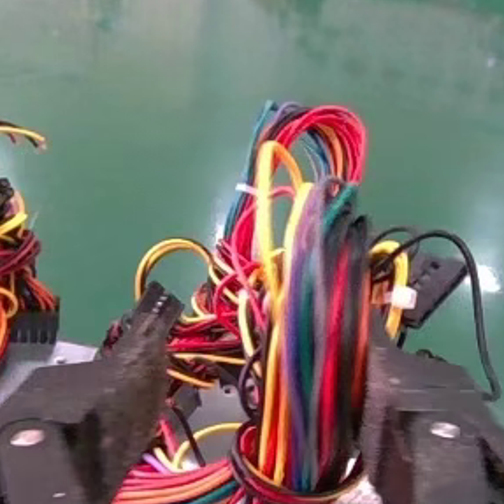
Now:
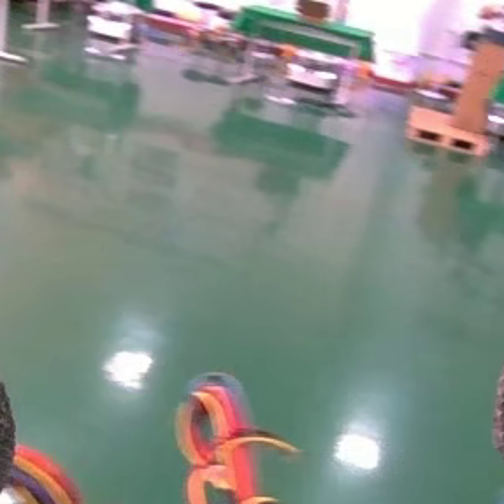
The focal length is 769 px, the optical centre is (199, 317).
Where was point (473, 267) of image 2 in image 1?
[316, 34]
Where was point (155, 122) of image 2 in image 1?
out of view
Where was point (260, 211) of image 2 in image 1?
[90, 11]
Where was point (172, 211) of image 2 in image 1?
out of view
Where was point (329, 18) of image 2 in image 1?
out of view
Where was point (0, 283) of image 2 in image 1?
out of view
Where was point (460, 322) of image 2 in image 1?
[307, 88]
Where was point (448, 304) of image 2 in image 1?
[292, 72]
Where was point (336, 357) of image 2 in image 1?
[187, 145]
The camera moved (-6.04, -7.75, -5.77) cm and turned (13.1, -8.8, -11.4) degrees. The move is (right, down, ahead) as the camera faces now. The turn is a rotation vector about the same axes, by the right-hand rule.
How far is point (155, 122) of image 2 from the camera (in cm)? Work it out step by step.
Same point in image 1: out of view, so can't triangulate
Depth ≈ 459.5 cm
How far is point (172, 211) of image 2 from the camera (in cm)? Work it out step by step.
Same point in image 1: out of view, so can't triangulate
Depth ≈ 348.0 cm
